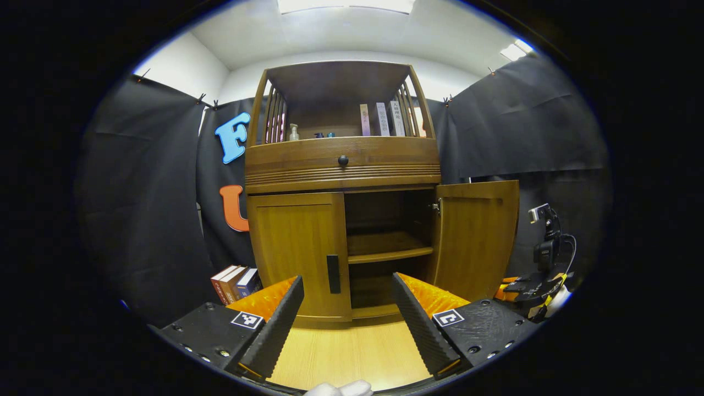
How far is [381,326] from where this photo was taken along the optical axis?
0.483 m

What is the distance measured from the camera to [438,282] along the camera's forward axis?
1.335 feet

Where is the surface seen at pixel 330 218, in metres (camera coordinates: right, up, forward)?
(-0.048, -0.047, 0.423)

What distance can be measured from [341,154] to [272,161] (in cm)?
17.7

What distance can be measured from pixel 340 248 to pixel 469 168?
1024 mm

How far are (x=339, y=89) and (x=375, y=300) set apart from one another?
100.2 cm

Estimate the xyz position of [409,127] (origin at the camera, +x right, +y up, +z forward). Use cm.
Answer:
(22.5, 31.4, 58.6)

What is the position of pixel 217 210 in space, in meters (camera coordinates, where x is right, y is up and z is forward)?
(-0.753, -0.060, 0.796)

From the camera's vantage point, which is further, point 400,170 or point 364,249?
point 364,249

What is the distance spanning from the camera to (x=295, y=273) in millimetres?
427

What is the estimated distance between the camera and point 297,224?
419 millimetres

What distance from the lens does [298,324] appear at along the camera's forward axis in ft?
1.568

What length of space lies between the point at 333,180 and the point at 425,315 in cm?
37.7

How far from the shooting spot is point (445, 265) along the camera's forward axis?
1.258 ft

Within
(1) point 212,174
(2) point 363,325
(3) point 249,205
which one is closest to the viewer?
(3) point 249,205

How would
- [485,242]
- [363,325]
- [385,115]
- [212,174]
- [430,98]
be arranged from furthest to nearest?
[430,98] > [212,174] > [385,115] > [363,325] > [485,242]

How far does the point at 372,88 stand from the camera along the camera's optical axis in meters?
0.617

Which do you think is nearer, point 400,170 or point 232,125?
point 400,170

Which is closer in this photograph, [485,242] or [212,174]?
[485,242]

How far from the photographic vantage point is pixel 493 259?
0.729 ft

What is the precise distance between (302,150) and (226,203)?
0.710m

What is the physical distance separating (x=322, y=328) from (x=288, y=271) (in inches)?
11.99

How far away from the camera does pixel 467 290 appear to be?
0.277 meters
